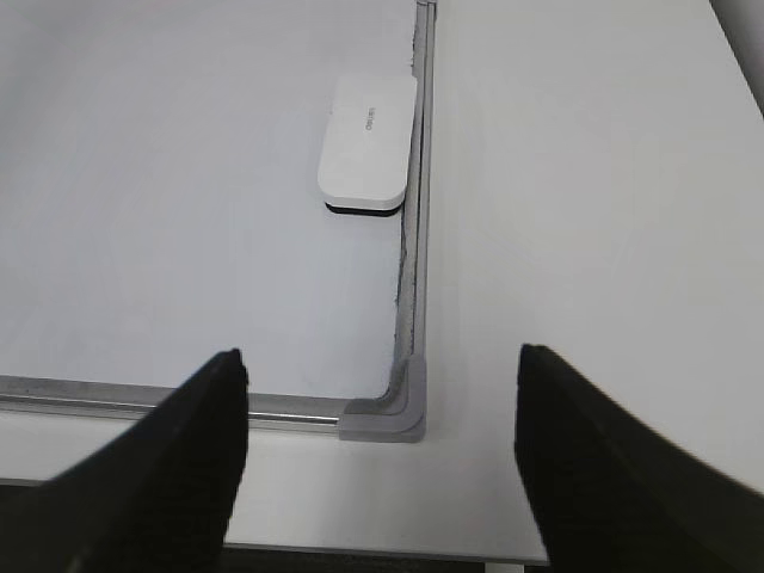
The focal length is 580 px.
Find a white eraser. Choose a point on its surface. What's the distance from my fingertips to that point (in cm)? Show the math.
Where the fingertips would meet: pixel (379, 387), depth ≈ 12.1 cm
White eraser: pixel (367, 140), depth ≈ 43.1 cm
Ahead = object depth − fingertip depth = 43.1 − 12.1 = 31.0 cm
Right of the fingertips ≈ -1.2 cm
Down from the fingertips ≈ -11.7 cm
Straight-line distance = √(ahead² + right² + down²) = √(31.0² + (-1.2)² + (-11.7)²) = 33.2 cm
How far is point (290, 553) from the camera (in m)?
0.293
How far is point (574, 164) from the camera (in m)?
0.447
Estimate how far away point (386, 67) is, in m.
0.509
